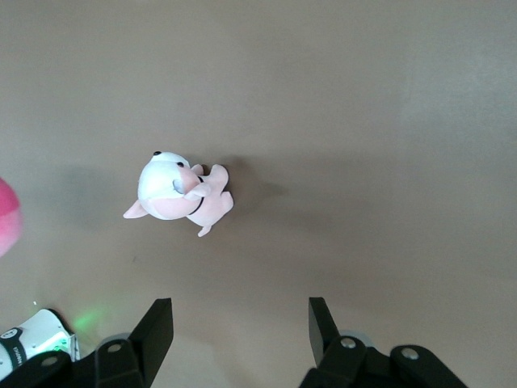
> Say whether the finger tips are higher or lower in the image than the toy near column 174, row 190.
Lower.
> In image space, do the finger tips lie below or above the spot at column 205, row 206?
Below.
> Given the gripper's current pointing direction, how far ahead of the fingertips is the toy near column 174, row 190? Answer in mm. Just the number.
330
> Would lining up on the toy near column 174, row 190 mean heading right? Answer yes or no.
No.
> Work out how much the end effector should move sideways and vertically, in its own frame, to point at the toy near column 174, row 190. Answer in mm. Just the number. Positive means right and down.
(-119, -30)
